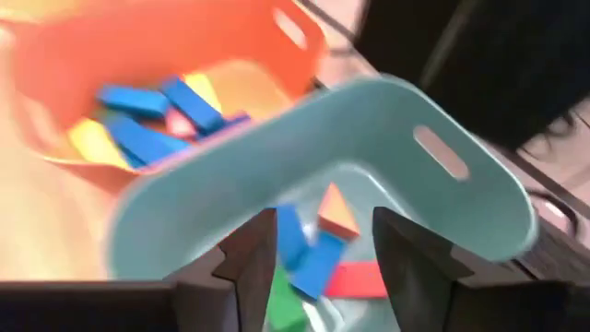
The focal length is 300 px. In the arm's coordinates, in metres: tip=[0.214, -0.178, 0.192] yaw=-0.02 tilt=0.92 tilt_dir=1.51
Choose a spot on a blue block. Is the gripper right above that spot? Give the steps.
Blue block: pixel (312, 275)
Where the gripper would land: (299, 300)
Offset right in the picture ≈ 0.011 m
Offset up in the picture ≈ 0.019 m
Picture right, in the arm's axes = (cos(yaw), sin(yaw)) = (cos(-0.02), sin(-0.02)) = (1.000, -0.020)
Picture up, in the arm's axes = (-sin(yaw), cos(yaw)) = (0.020, 1.000)
Move = offset right × picture right + offset up × picture up = 0.011 × (1.000, -0.020) + 0.019 × (0.020, 1.000) = (0.011, 0.019) m
New position = tip + move = (0.214, -0.178) + (0.011, 0.019) = (0.225, -0.159) m
Length of the move = √(0.011² + 0.019²) = 0.022 m
Lined up (within 0.02 m)? 0.022 ≥ 0.02, so no
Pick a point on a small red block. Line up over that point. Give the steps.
Small red block: pixel (357, 280)
Where the gripper would land: (299, 300)
Offset right in the picture ≈ 0.055 m
Offset up in the picture ≈ 0.017 m
Picture right, in the arm's axes = (cos(yaw), sin(yaw)) = (cos(-0.02), sin(-0.02)) = (1.000, -0.020)
Picture up, in the arm's axes = (-sin(yaw), cos(yaw)) = (0.020, 1.000)
Move = offset right × picture right + offset up × picture up = 0.055 × (1.000, -0.020) + 0.017 × (0.020, 1.000) = (0.055, 0.016) m
New position = tip + move = (0.214, -0.178) + (0.055, 0.016) = (0.269, -0.162) m
Length of the move = √(0.055² + 0.016²) = 0.057 m
Lined up before the move (within 0.02 m)? 0.057 ≥ 0.02, so no
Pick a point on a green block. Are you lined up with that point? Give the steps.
Green block: pixel (288, 318)
Where the gripper would land: (299, 300)
Offset right in the picture ≈ -0.010 m
Offset up in the picture ≈ -0.018 m
Picture right, in the arm's axes = (cos(yaw), sin(yaw)) = (cos(-0.02), sin(-0.02)) = (1.000, -0.020)
Picture up, in the arm's axes = (-sin(yaw), cos(yaw)) = (0.020, 1.000)
Move = offset right × picture right + offset up × picture up = -0.010 × (1.000, -0.020) + (-0.018) × (0.020, 1.000) = (-0.010, -0.018) m
New position = tip + move = (0.214, -0.178) + (-0.010, -0.018) = (0.204, -0.196) m
Length of the move = √((-0.010)² + (-0.018)²) = 0.021 m
Lined up (within 0.02 m)? 0.021 ≥ 0.02, so no
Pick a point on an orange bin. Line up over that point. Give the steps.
Orange bin: pixel (138, 41)
Where the gripper would land: (299, 300)
Offset right in the picture ≈ -0.186 m
Offset up in the picture ≈ 0.257 m
Picture right, in the arm's axes = (cos(yaw), sin(yaw)) = (cos(-0.02), sin(-0.02)) = (1.000, -0.020)
Picture up, in the arm's axes = (-sin(yaw), cos(yaw)) = (0.020, 1.000)
Move = offset right × picture right + offset up × picture up = -0.186 × (1.000, -0.020) + 0.257 × (0.020, 1.000) = (-0.181, 0.261) m
New position = tip + move = (0.214, -0.178) + (-0.181, 0.261) = (0.033, 0.083) m
Length of the move = √((-0.181)² + 0.261²) = 0.318 m
Lined up before the move (within 0.02 m)? 0.318 ≥ 0.02, so no
